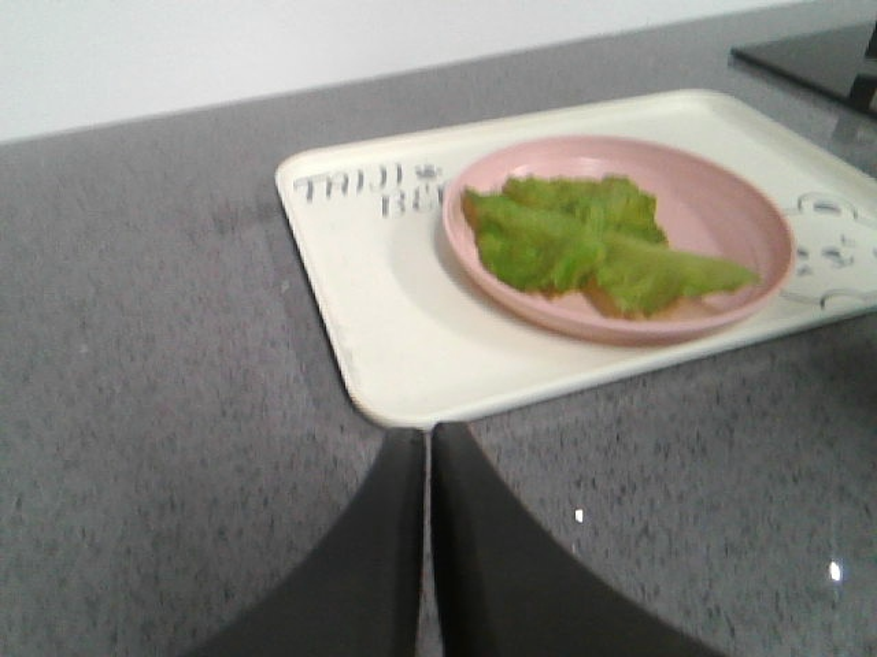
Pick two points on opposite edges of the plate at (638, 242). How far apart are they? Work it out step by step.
True size ≈ 19.0 cm
Endpoints: (443, 218), (793, 262)
Size in the image = √((793 − 443)² + (262 − 218)²) = 353 px
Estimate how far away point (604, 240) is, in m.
0.373
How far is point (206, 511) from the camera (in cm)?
27.0
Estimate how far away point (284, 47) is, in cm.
59.9
